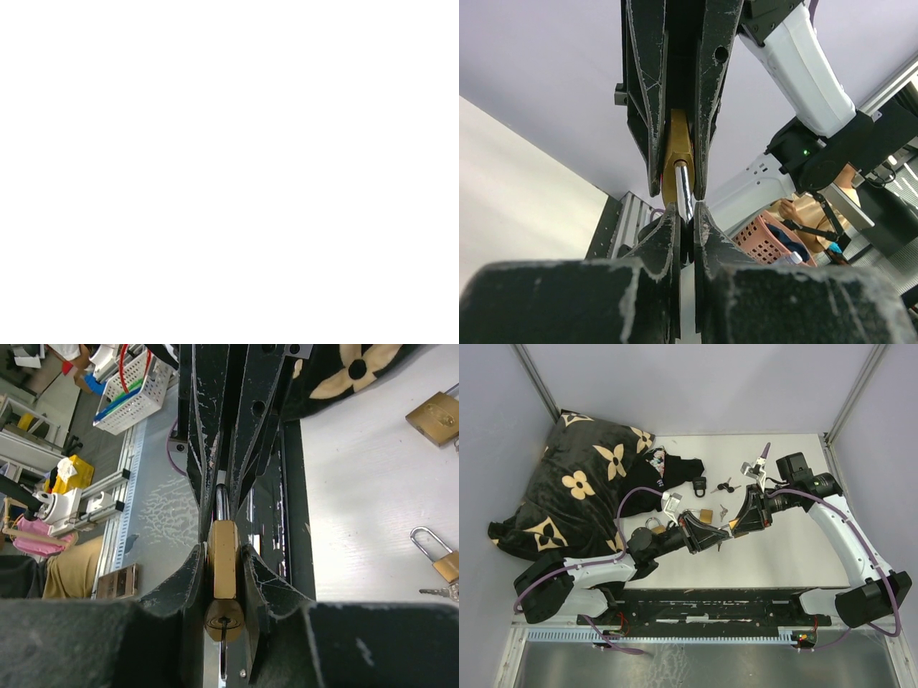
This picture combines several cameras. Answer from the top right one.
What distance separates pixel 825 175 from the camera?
0.390 meters

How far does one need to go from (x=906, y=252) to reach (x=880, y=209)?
25.39 inches

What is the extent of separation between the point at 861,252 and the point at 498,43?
4.056 m

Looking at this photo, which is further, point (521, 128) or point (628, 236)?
point (521, 128)

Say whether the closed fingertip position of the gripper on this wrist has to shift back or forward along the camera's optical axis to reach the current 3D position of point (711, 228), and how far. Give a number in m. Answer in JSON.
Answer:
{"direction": "back", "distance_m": 0.045}

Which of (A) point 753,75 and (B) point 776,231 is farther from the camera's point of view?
(B) point 776,231

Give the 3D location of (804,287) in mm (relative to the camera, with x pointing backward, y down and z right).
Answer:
(-33, 14, 13)

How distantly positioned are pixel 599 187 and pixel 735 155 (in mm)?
367

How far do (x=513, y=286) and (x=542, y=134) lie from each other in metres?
0.727

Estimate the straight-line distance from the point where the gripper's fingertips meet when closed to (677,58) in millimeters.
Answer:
92

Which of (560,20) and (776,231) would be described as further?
(776,231)

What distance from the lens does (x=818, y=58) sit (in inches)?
11.78

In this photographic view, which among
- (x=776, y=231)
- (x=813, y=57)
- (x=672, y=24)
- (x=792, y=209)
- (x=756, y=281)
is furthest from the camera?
(x=792, y=209)

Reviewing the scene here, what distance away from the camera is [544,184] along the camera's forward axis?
538 mm

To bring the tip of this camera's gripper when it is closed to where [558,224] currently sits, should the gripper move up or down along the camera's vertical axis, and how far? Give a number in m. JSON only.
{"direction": "down", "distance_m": 0.074}

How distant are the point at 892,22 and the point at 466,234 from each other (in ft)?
2.932

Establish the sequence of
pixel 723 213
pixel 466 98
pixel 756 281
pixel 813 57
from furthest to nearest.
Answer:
pixel 466 98 > pixel 723 213 > pixel 813 57 > pixel 756 281

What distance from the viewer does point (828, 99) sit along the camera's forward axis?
33.6 cm

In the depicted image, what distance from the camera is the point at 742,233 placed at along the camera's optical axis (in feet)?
2.764

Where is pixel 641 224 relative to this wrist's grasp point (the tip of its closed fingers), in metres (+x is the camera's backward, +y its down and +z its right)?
(-0.530, 0.110, -0.122)

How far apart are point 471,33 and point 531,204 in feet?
1.291

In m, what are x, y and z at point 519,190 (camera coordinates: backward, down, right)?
(-0.480, 0.033, -0.300)

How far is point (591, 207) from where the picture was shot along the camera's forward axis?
590 millimetres

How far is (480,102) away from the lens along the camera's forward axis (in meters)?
0.624

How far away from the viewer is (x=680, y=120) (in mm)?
158

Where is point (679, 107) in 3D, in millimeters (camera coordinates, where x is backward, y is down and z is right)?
(-172, -39, -8)

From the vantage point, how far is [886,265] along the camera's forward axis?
329.3 centimetres
